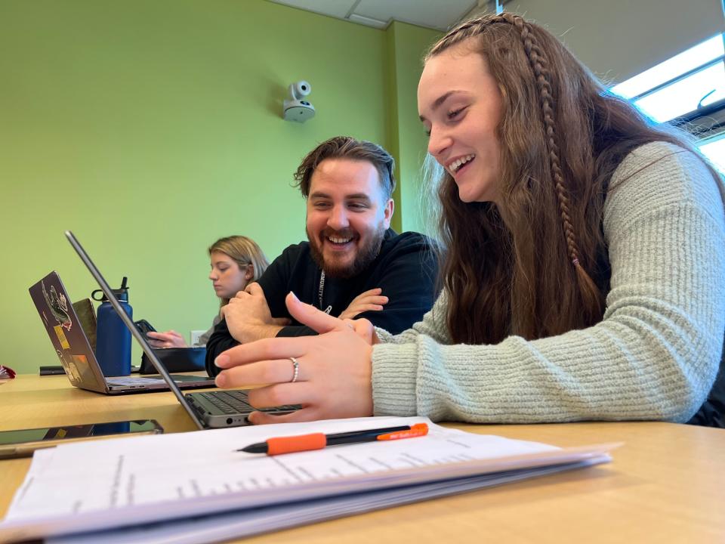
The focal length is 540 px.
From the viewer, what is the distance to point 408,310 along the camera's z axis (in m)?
1.39

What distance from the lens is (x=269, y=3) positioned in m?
3.08

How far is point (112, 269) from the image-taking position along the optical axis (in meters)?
2.60

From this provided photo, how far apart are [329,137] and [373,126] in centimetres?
29

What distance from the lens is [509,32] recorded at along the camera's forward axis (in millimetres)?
956

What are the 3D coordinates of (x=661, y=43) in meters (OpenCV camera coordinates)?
(1.10, -0.84, 1.99)

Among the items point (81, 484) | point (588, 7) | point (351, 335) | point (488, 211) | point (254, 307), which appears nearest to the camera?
point (81, 484)

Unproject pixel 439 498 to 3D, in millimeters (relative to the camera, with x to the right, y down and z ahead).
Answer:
(43, 128, 307)

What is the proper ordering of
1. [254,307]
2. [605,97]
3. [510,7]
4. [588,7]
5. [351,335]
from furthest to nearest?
1. [510,7]
2. [588,7]
3. [254,307]
4. [605,97]
5. [351,335]

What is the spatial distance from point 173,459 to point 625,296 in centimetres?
50

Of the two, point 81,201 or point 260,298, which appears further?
point 81,201

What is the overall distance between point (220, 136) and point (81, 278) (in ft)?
3.28

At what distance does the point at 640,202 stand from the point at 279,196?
2456 millimetres

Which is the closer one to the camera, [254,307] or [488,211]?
[488,211]

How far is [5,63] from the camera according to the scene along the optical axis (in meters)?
2.53

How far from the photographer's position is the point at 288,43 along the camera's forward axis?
309 cm

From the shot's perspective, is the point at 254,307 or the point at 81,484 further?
the point at 254,307

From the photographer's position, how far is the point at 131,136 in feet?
8.87

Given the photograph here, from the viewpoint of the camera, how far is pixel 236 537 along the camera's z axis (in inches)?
10.0

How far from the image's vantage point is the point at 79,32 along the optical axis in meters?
2.67

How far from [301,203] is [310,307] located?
2448mm

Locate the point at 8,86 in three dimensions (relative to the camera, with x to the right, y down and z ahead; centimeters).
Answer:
(-164, -86, 252)

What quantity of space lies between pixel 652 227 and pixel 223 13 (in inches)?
115
